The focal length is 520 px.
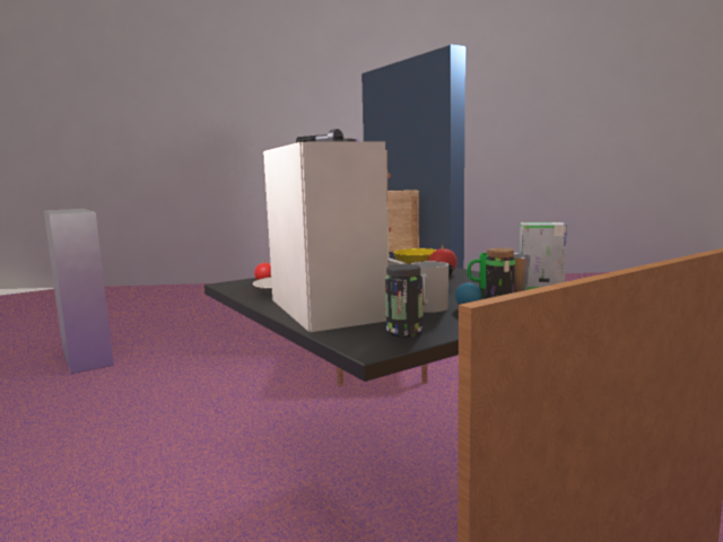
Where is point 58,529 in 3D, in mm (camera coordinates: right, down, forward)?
(-829, 705, 1422)

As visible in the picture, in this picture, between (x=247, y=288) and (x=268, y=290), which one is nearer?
(x=268, y=290)

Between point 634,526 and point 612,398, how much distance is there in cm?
27.2

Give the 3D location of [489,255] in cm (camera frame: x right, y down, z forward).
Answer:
(27.5, -3.3, 111.5)

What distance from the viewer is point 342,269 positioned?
3.317 feet

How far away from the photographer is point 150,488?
1.60 meters

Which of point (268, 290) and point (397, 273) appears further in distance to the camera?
point (268, 290)

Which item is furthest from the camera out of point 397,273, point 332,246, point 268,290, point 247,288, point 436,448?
point 436,448

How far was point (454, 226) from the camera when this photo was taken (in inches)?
101.08

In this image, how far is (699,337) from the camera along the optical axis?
0.93 meters

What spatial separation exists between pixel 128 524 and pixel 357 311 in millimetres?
969

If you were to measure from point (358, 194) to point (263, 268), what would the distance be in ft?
1.80

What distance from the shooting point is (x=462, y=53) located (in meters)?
2.45

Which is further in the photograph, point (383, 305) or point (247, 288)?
point (247, 288)

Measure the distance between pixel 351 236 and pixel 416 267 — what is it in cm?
14.4

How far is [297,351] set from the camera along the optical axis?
9.260 ft

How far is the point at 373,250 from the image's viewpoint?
3.380 ft

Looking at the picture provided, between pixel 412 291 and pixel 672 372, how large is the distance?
46.2cm

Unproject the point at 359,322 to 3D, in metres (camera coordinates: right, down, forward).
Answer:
(-0.003, 0.103, 1.043)

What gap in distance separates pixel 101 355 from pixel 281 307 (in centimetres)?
187.5

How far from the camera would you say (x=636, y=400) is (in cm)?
83.2

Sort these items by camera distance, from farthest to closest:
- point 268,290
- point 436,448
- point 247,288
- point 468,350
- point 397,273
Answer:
point 436,448
point 247,288
point 268,290
point 397,273
point 468,350

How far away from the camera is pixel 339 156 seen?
974 millimetres
